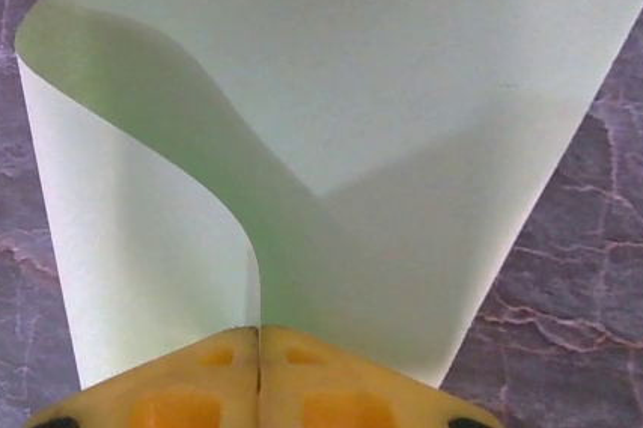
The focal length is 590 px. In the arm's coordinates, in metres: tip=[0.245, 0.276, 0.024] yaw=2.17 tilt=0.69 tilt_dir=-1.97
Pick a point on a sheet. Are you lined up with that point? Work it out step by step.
Sheet: at (377, 124)
Where the gripper would land, going straight down: (285, 343)
Error right in the image: about 0.018 m
Error up in the image: about 0.036 m
Image right, in the arm's axes = (cos(yaw), sin(yaw)) = (cos(2.17), sin(2.17)) = (-0.564, 0.826)
Image up, in the arm's axes = (-sin(yaw), cos(yaw)) = (-0.826, -0.564)
Move = error right * image right + error up * image up = 0.018 * (-0.564, 0.826) + 0.036 * (-0.826, -0.564) = (-0.040, -0.005) m
Target = tip + move = (0.245, 0.276) + (-0.040, -0.005) = (0.205, 0.271) m
Length of the move = sqrt((-0.040)^2 + (-0.005)^2) = 0.040 m
Lined up (within 0.02 m)? 0.040 >= 0.02, so no
